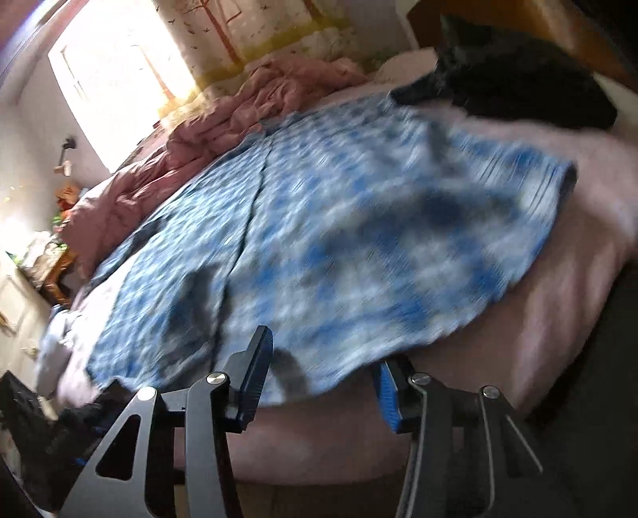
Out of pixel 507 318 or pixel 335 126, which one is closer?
pixel 507 318

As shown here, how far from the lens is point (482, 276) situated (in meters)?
0.094

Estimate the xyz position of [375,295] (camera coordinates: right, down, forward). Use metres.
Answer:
(0.027, 0.013, 0.115)

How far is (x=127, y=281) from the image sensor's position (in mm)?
339

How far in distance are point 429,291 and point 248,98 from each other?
100.5 centimetres

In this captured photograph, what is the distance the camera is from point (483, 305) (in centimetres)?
8.7

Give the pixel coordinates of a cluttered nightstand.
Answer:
(56, 279)

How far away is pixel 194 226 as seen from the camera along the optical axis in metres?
0.343

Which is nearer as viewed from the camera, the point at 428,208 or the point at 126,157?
the point at 428,208

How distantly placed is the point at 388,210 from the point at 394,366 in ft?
0.300

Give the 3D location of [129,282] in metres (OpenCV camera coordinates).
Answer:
(-0.327, 0.024, 0.331)

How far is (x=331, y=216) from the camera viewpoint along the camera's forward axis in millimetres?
162

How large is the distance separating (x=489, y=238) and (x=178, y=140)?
1.032 meters

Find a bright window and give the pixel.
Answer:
[120,80]

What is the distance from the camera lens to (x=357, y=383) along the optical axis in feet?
0.324

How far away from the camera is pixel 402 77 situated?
595 millimetres

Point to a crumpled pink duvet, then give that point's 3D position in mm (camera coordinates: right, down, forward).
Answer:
(239, 108), at (-301, -612, 756)

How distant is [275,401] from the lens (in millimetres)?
103

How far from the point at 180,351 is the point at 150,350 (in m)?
0.072

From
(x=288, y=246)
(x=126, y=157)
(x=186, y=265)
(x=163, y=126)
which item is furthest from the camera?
(x=126, y=157)
